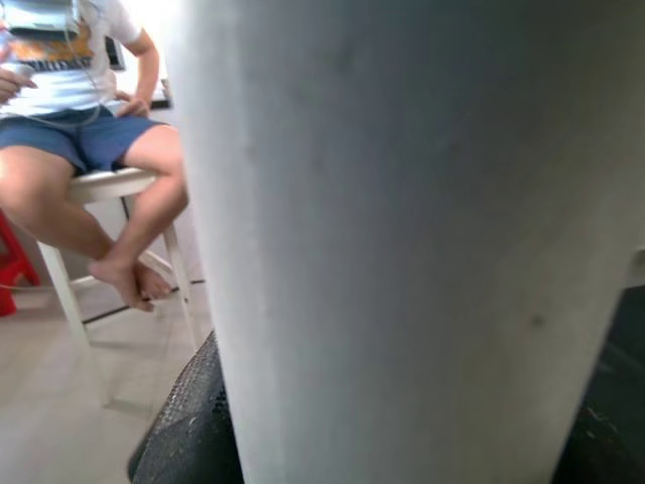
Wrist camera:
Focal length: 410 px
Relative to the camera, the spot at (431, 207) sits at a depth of 5 centimeters.
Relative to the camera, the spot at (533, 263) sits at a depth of 5 centimeters.
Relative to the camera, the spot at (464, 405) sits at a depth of 6 centimeters.
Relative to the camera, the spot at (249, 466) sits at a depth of 6 centimeters.
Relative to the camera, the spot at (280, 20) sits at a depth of 4 centimeters.
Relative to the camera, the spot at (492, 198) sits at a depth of 4 centimeters.
